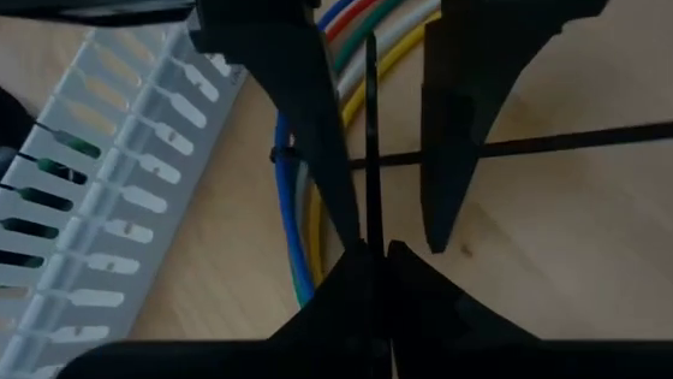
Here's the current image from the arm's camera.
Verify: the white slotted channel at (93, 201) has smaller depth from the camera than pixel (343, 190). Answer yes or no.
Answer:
no
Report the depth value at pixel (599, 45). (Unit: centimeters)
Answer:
approx. 15.9 cm
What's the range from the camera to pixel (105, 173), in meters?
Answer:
approx. 0.144 m
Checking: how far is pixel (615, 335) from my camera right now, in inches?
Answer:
approx. 4.9 in
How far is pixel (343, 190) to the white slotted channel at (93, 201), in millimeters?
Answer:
approx. 96 mm
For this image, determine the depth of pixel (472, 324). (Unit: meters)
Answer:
approx. 0.061 m
